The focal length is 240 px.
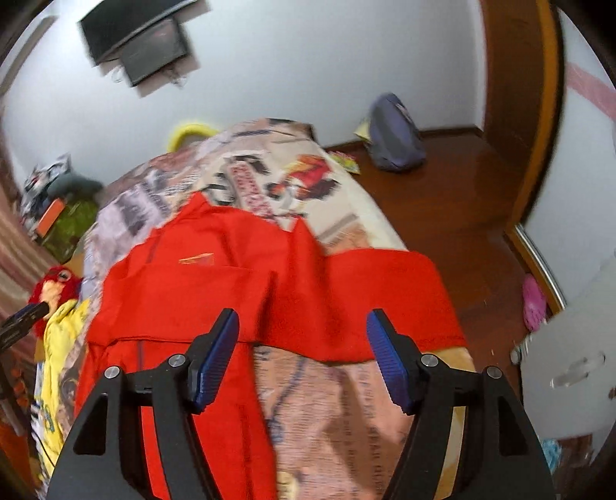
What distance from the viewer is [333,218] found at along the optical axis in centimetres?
41.6

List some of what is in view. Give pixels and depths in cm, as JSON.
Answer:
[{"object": "sleeve", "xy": [385, 300], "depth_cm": 27.8}, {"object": "bed", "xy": [346, 404], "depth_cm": 20.8}]

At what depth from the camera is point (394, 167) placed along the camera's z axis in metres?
1.198

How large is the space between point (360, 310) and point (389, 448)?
0.166m

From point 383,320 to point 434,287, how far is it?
0.788 feet

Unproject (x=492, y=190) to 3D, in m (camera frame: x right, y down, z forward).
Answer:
(1.114, -0.368, 1.003)

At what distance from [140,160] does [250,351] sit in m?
1.631

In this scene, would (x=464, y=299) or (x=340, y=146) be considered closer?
(x=464, y=299)

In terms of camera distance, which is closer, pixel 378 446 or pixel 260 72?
pixel 378 446

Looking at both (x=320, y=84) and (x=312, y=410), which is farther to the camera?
(x=320, y=84)

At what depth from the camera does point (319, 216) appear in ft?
1.428

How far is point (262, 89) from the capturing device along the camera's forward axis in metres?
1.117

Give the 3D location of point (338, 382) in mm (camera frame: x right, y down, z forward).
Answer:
(41, 138, 227)

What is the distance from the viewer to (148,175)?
64.2 centimetres

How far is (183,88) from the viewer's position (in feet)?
3.298

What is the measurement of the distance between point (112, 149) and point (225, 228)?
1.538 metres

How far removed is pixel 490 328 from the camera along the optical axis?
2.079ft

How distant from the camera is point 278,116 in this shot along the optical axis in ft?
4.158
